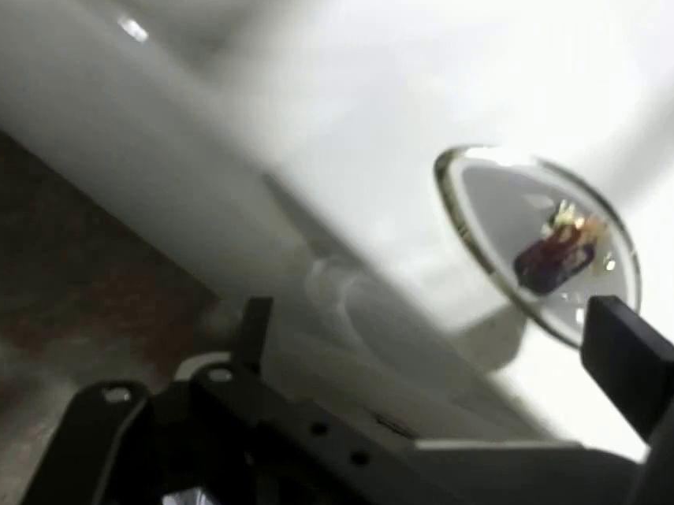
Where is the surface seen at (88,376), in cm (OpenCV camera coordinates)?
(-39.6, 19.9, 91.6)

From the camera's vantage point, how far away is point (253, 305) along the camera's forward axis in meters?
0.148

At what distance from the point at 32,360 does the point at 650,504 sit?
3.146ft

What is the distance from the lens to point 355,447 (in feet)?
0.289

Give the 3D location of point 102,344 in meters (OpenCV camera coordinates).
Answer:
(-0.378, 0.149, 0.924)

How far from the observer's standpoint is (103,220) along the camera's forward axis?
0.917 metres

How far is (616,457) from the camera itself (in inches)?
3.77

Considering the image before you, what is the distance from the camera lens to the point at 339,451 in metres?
0.087

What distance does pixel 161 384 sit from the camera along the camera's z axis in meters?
0.971

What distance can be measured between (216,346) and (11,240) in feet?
1.203

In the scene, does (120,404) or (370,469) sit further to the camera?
(120,404)

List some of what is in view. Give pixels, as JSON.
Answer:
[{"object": "oval emblem", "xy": [539, 235]}]

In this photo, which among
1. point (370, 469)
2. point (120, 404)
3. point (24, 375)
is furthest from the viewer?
point (24, 375)

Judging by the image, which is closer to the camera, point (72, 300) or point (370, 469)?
point (370, 469)

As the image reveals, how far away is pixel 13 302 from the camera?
86.4 cm

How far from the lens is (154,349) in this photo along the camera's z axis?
3.164ft

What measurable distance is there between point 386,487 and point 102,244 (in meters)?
0.924
